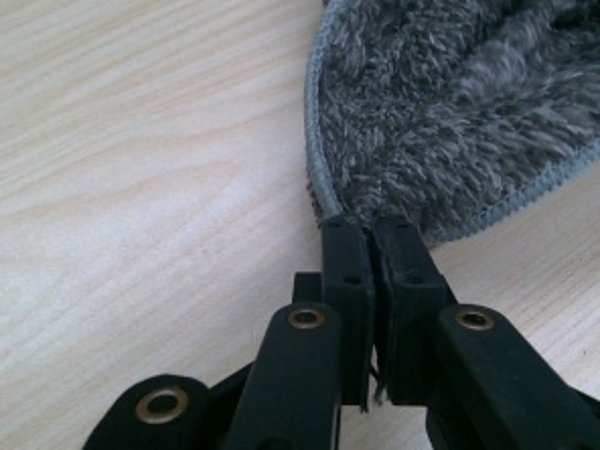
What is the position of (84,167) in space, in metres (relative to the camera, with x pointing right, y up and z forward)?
(-0.069, 0.019, 0.146)

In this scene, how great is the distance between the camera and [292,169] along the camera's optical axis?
5.70 inches

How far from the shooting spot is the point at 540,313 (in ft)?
0.40

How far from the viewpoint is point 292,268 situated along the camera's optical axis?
130 mm

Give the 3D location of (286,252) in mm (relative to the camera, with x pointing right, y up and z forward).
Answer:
(-4, -8, 132)

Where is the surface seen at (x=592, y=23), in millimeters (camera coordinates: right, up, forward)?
(102, 70, 147)

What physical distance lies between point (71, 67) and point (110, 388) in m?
0.12

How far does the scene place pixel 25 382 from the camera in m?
0.12

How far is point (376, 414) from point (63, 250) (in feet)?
0.33

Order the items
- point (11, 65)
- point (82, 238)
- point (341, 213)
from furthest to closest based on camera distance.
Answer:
point (11, 65) > point (82, 238) > point (341, 213)

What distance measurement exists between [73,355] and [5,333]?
21mm

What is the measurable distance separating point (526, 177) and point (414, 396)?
0.05 metres

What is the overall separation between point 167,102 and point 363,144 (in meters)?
0.07

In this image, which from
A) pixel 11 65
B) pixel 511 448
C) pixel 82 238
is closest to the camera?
pixel 511 448

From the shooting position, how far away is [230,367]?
0.12 metres

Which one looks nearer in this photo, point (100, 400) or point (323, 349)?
point (323, 349)

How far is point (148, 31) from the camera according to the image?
17.2cm

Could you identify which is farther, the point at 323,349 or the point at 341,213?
the point at 341,213

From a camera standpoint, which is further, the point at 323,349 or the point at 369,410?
the point at 369,410

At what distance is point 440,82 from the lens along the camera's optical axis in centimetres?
14.4

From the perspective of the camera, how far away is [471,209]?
9.9cm

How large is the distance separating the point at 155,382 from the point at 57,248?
8.7 cm

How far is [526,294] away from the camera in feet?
0.41
